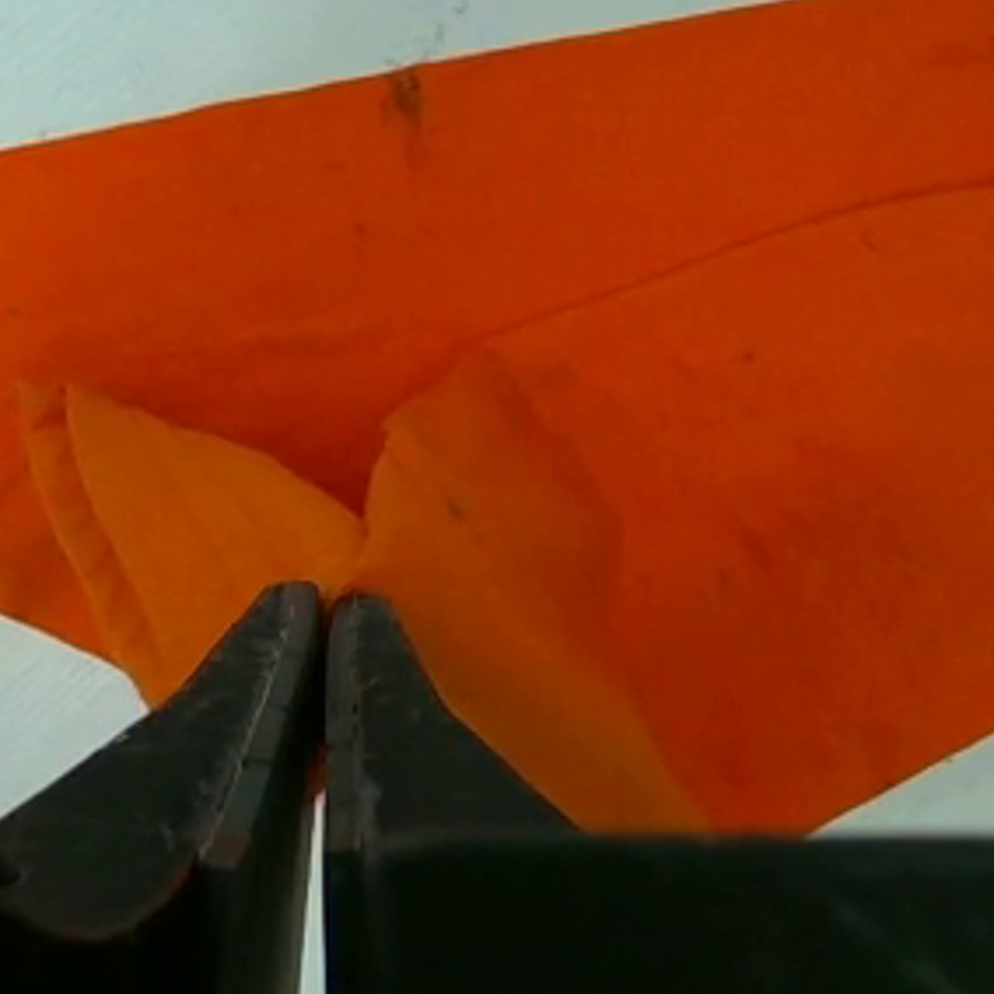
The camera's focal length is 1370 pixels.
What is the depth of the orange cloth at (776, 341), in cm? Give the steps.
True span ≈ 21.6 cm
Edge pixels: (658, 27), (934, 757)
Span in pixels = √((934 - 658)² + (757 - 27)²) = 780 px
Distance = focal length × true span / span in pixels = 1370 × 21.6 / 780 = 37.9 cm
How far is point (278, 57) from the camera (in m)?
0.40
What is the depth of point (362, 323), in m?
0.39
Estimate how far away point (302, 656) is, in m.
0.12
